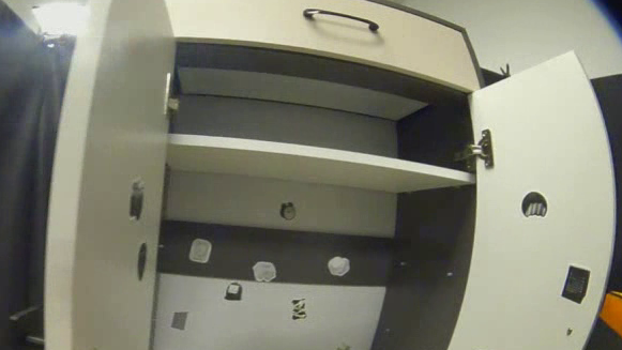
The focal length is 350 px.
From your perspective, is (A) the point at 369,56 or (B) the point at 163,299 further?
(B) the point at 163,299

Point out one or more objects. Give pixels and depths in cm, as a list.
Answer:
- dark handle [340,15]: 47.2 cm
- shoe cabinet [302,282]: 68.2 cm

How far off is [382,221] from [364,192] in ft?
0.270

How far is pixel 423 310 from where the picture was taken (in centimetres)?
59.1

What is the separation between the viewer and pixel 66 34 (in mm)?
890

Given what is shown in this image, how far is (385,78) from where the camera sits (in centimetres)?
53.6

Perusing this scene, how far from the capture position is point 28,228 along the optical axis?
27.76 inches

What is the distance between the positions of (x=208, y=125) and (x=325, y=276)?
0.432 m

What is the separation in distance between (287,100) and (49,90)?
78.2cm

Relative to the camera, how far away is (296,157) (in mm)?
452

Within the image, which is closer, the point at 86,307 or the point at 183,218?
the point at 86,307

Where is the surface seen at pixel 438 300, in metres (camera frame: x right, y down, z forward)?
(0.252, 0.231, 0.560)

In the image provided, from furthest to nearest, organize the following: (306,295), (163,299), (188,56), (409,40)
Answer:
(306,295) → (163,299) → (409,40) → (188,56)

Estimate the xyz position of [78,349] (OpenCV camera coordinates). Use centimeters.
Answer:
(-9.8, 9.1, 10.8)

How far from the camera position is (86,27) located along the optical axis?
119 mm

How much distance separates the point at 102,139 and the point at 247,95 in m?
0.570

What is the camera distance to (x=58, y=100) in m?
0.840

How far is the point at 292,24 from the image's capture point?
457mm
